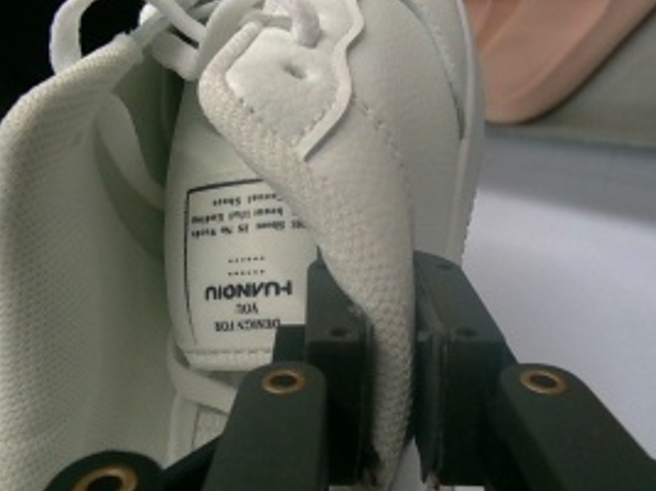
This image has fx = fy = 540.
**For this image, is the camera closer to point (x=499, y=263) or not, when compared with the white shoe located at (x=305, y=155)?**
no

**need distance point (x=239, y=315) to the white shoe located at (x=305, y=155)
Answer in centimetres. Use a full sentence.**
The Euclidean distance from point (x=239, y=315) to the white shoe located at (x=305, y=155) measures 6.1 centimetres.

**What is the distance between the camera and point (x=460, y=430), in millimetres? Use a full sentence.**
Point (x=460, y=430) lies at roughly 75 millimetres from the camera.

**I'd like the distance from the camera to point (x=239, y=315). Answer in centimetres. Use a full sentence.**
The estimated depth of point (x=239, y=315) from the camera is 13.8 centimetres.

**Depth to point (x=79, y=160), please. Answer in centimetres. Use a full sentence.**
Measured from the camera, point (x=79, y=160) is 11.2 centimetres away.

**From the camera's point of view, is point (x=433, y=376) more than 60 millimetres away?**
yes

